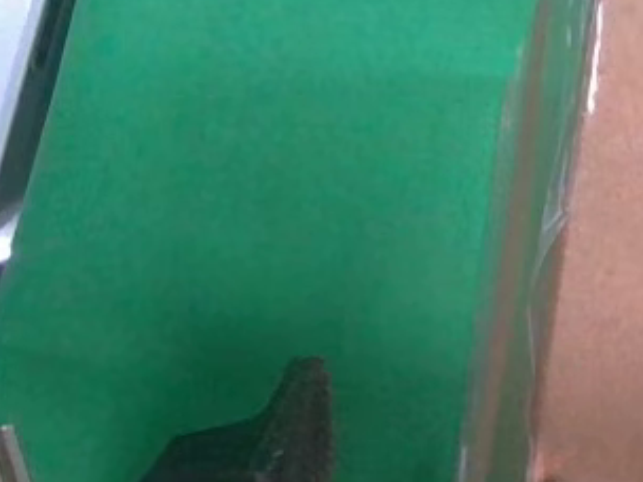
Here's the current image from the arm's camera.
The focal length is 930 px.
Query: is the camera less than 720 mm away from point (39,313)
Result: Yes
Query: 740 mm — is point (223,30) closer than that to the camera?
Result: Yes
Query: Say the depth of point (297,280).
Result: 385 mm
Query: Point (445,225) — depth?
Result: 376 mm
